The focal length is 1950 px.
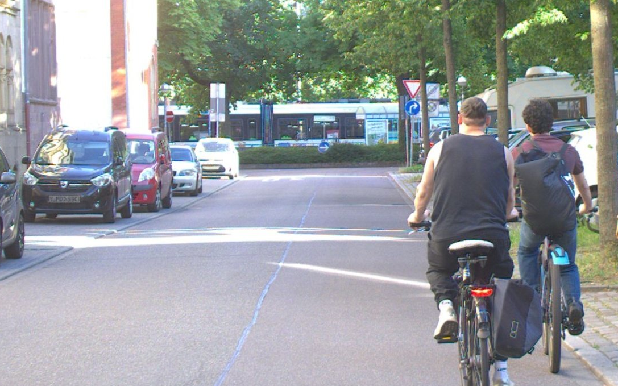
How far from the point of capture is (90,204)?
35695 millimetres

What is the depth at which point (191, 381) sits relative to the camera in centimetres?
1266

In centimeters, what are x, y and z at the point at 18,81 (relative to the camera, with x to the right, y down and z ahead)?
(-676, -258, 4555)

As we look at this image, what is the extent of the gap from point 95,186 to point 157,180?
7.00 meters

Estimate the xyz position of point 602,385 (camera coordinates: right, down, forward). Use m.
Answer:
(1.90, 1.23, 12.59)

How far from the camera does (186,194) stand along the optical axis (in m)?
45.6

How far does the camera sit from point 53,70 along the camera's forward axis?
5022cm

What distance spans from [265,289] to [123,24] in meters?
51.6

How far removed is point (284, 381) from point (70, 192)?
76.8 feet

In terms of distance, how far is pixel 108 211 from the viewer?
1405 inches

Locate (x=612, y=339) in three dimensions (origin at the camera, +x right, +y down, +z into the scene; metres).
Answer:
(2.33, 1.12, 14.98)

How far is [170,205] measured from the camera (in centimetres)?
4269

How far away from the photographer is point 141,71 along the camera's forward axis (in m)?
70.9

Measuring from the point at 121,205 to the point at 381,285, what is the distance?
15.6 metres

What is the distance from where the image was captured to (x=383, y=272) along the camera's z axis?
2255cm

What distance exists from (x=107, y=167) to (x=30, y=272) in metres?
12.7

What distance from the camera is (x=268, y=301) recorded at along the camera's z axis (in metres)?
18.7

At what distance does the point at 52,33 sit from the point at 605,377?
38.8m
